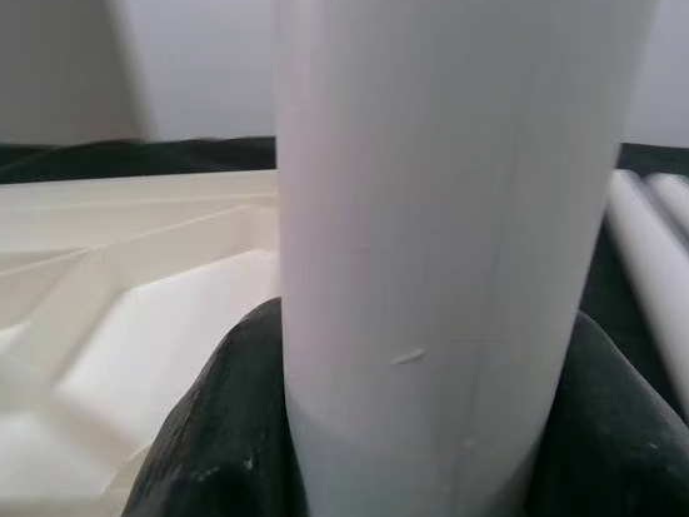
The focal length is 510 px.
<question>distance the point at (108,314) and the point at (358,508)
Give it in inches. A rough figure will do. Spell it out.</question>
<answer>nine inches</answer>
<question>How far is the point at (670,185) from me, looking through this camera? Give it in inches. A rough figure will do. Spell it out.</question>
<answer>twelve inches</answer>
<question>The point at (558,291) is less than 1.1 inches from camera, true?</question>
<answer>no</answer>
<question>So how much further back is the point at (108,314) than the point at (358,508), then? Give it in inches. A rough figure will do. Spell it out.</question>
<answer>eight inches</answer>
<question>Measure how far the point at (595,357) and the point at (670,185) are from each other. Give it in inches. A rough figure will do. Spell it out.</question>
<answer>eleven inches</answer>
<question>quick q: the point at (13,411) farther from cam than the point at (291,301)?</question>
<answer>yes</answer>
